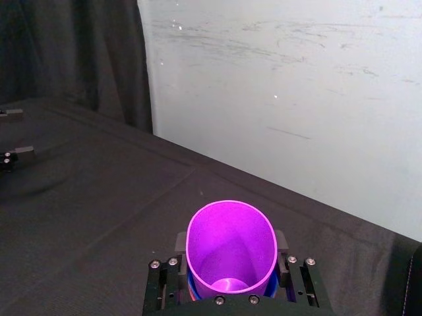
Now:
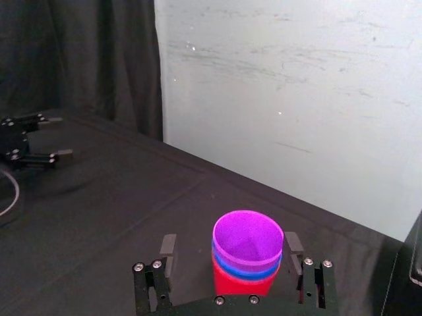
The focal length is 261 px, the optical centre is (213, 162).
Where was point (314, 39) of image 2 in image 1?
[313, 11]
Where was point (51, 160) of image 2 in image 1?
[7, 160]
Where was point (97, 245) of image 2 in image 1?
[65, 257]
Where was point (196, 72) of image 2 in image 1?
[184, 54]
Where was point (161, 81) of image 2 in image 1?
[147, 66]
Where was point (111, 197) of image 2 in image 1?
[86, 197]
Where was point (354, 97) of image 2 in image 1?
[357, 76]
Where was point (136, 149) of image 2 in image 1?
[117, 140]
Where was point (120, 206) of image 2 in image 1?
[96, 208]
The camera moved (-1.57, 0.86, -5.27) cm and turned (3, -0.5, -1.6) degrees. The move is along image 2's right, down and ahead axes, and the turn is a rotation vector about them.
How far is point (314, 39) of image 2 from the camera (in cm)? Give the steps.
Same point in image 1: (313, 11)
Lens distortion: small
With the camera's turn undone = (313, 11) rotated by (-3, 0.5, 1.6) degrees = (317, 31)
Shift in y = 31 - 39 = -8 px, too small to triangulate
Depth by eye: about 60.5 cm
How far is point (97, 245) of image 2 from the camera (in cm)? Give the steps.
Same point in image 1: (65, 257)
Lens distortion: small
With the camera's turn undone = (65, 257) rotated by (-3, 0.5, 1.6) degrees = (62, 268)
Shift in x = 62 - 97 = -35 px
Pixels from centre = 62 - 213 = -151 px
Depth = (focal length * move right - pixels from centre * move ahead) / shift = (261 * (-1.57) - (-151) * (-5.27)) / (-35) = (-409.77 - 795.77) / (-35) = -1205.54 / (-35) = 34.4 cm
